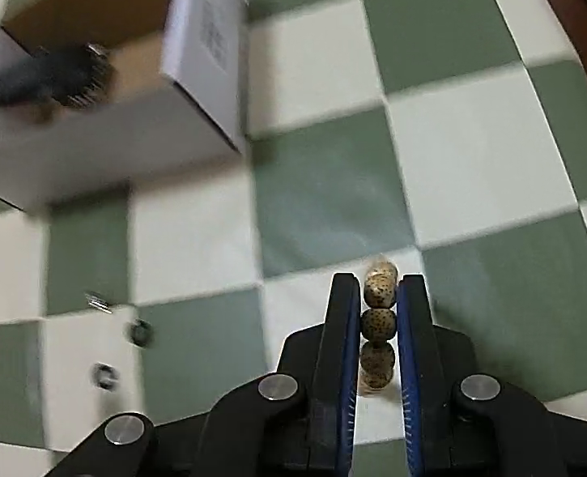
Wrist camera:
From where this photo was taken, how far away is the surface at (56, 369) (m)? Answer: 0.264 m
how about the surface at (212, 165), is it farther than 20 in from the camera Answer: no
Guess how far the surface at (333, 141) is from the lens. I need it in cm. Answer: 24.4 cm
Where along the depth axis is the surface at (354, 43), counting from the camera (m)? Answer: 0.258 m
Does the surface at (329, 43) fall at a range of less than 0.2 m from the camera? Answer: no
